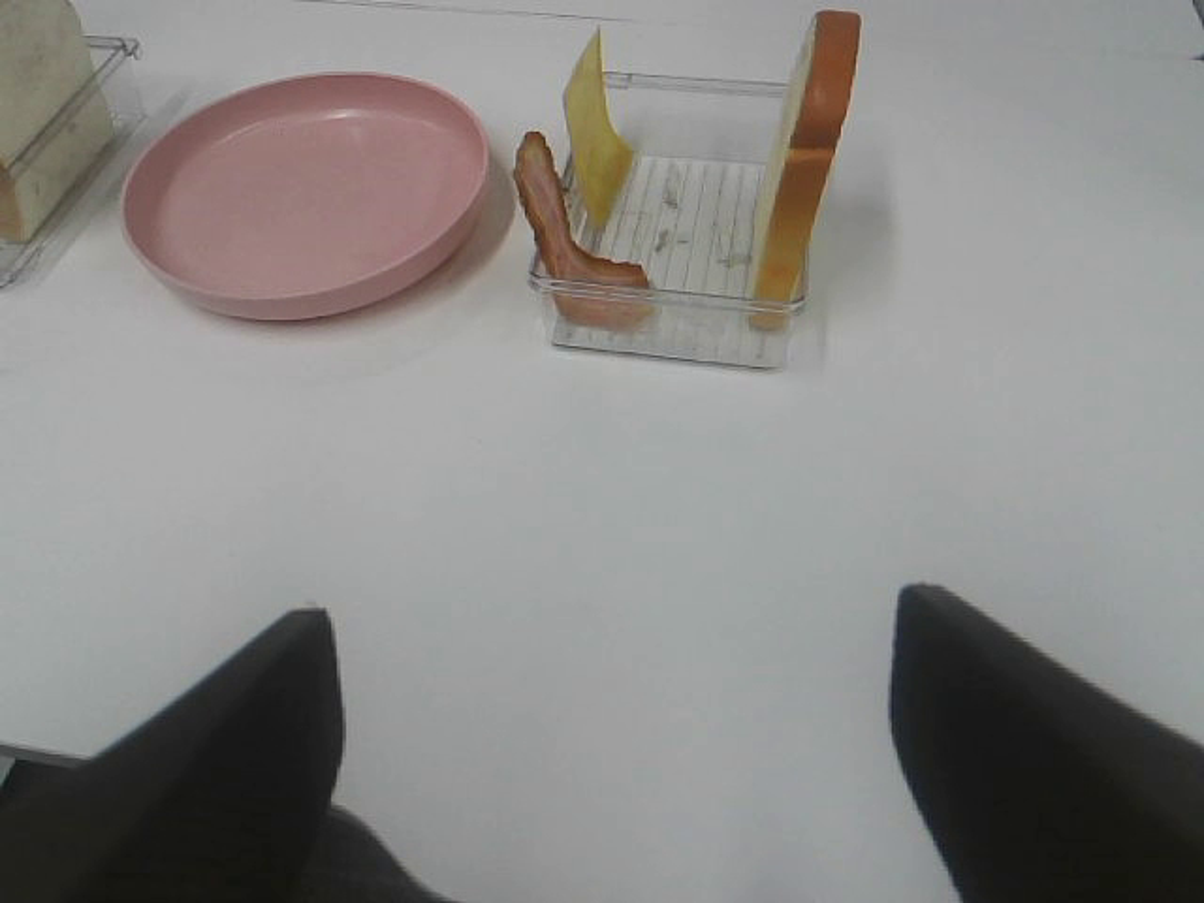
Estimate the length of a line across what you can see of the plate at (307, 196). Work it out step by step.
Actual span ≈ 19.8 cm
Edges: (127, 233), (487, 161)
Span in pixels = √((487 − 127)² + (233 − 161)²) = 367 px
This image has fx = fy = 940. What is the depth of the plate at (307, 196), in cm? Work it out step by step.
Depth = focal length × actual span ÷ span in pixels = 940 × 19.8 ÷ 367 = 50.7 cm
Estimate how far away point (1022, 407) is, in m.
0.449
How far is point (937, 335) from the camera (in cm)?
48.1
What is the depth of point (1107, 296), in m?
0.495
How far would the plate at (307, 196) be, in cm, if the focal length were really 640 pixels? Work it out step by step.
Depth = focal length × actual span ÷ span in pixels = 640 × 19.8 ÷ 367 = 34.5 cm
